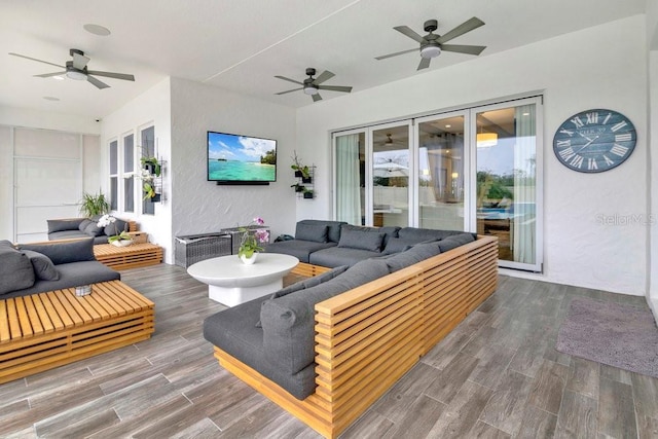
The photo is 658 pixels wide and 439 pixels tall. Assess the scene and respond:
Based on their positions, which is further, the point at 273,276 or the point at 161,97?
the point at 161,97

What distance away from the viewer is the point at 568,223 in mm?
4223

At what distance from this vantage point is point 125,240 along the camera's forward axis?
18.8 ft

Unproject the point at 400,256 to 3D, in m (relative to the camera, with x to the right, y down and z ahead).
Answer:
(0.57, 0.30, 2.61)

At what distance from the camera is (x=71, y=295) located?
2943 mm

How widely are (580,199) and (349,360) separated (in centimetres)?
401

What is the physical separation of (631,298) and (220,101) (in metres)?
6.77

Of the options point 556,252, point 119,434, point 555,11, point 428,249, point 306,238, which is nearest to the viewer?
point 119,434

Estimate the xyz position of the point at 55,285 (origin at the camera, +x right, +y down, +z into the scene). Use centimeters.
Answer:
(-258, 62, 308)

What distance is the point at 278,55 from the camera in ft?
15.3

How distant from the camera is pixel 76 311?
8.45ft

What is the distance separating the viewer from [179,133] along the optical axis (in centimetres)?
557

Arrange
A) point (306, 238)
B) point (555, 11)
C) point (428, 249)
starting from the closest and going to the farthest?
point (428, 249) → point (555, 11) → point (306, 238)

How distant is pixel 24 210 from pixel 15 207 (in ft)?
0.53

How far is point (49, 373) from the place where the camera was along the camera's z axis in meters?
2.27

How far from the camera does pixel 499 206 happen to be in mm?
4910

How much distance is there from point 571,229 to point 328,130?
463cm

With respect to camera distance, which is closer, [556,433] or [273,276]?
[556,433]

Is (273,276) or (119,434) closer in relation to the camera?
(119,434)

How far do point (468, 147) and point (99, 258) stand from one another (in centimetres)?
598

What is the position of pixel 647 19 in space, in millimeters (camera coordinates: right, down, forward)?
(3430, -2161, 3520)

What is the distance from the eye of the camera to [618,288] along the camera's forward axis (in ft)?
13.0

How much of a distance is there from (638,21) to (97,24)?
20.3 ft
